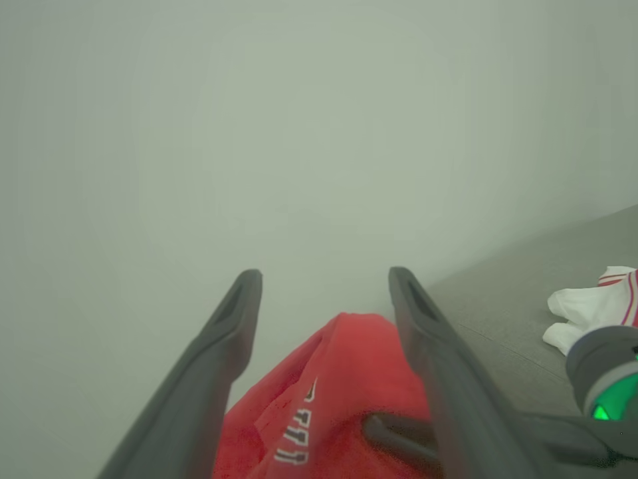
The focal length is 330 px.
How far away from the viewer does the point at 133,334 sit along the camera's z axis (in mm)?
549

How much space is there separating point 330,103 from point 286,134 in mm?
101

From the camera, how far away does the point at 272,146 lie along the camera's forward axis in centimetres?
56.8

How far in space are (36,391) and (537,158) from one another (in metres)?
1.223

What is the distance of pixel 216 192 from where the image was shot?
21.61 inches

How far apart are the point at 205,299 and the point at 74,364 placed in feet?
0.745

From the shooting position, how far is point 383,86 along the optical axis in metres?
0.624

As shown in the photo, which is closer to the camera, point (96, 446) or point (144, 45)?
point (144, 45)

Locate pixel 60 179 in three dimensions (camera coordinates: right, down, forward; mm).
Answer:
(-358, -84, 454)

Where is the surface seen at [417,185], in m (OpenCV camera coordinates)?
(0.221, -0.121, 0.724)

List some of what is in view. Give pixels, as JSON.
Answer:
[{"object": "cloth", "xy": [337, 372]}]

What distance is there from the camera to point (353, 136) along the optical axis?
62.8cm

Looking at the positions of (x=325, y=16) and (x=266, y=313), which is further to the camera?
(x=266, y=313)

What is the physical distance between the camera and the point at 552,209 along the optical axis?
98.9cm

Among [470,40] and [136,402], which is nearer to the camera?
[136,402]

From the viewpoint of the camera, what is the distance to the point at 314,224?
64.3 cm

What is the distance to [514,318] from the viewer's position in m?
0.477

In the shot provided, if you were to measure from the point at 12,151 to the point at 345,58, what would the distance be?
20.38 inches
